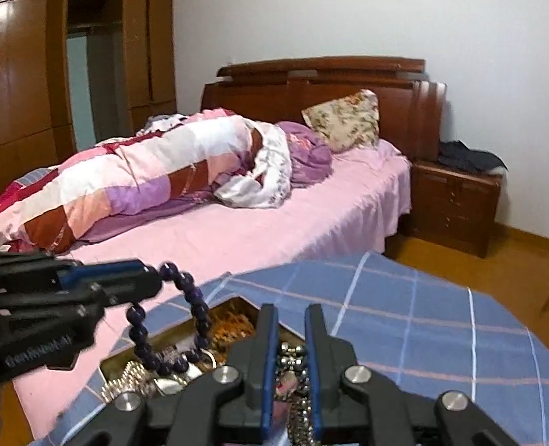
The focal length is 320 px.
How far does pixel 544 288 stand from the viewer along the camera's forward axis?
47.48 inches

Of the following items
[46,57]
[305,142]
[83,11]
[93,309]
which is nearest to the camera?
[93,309]

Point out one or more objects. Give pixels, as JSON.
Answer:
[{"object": "silver chain", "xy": [304, 423]}, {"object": "bracelet", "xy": [172, 325]}]

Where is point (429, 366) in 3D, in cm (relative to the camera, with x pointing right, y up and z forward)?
(17.7, -16.4, 30.7)

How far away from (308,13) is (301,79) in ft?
1.894

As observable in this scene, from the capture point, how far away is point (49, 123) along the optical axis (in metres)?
2.249

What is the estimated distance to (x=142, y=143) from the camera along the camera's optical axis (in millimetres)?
1064

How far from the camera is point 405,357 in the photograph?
0.324 metres

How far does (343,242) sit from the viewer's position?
43.16 inches

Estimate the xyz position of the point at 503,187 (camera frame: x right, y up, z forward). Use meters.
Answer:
(1.462, 0.243, 1.646)

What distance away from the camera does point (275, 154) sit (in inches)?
50.00

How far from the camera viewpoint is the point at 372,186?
133.7 centimetres

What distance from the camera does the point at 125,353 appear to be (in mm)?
291

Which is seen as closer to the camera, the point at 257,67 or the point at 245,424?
the point at 245,424

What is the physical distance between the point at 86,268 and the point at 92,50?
384.9 centimetres

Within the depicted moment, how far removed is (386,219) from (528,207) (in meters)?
1.133

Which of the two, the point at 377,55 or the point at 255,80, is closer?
the point at 377,55

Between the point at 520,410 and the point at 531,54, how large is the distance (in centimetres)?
202.7
